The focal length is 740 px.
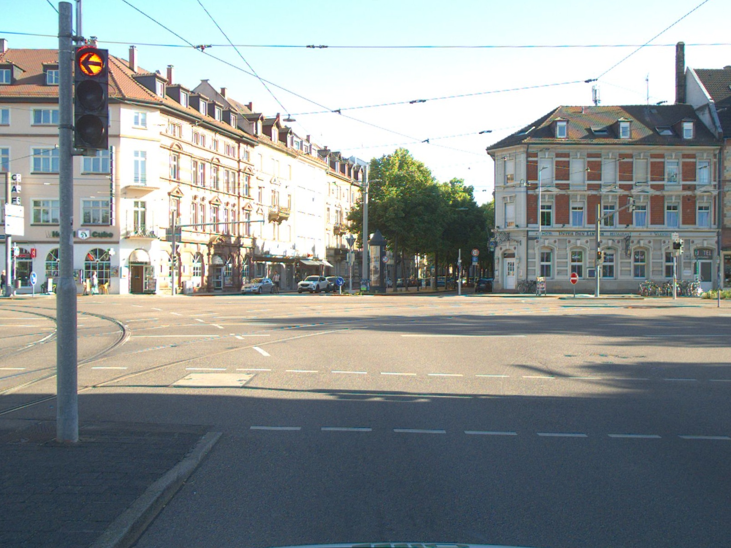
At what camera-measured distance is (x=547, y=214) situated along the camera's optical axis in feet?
209

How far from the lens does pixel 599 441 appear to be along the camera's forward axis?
6.66m

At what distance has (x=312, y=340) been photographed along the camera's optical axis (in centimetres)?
1523

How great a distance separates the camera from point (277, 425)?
7.11 metres

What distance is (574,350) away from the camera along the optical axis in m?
14.3

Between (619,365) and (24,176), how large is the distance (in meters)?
55.1

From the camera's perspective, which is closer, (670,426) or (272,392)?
(670,426)

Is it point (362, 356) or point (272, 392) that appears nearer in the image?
point (272, 392)

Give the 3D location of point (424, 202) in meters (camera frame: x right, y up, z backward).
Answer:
(5.50, 6.30, -68.82)

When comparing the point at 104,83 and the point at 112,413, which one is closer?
the point at 104,83

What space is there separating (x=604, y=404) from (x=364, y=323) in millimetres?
11533

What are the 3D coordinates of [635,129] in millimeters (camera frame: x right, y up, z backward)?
(21814, 11148, -59348)

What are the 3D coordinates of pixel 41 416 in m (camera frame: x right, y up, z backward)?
(-3.17, -1.33, -7.25)

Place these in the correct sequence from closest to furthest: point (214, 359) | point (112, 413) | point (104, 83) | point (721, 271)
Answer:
point (104, 83), point (112, 413), point (214, 359), point (721, 271)

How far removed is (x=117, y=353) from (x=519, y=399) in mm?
7341

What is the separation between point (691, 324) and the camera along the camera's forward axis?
67.5 feet

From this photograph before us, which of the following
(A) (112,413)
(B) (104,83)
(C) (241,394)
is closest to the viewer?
(B) (104,83)

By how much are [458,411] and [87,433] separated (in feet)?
12.3

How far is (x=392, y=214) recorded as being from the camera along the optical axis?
216 ft

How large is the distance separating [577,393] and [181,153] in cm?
5709

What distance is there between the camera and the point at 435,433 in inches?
271

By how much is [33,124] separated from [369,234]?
30660 mm

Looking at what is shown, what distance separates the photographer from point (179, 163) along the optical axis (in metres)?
62.2
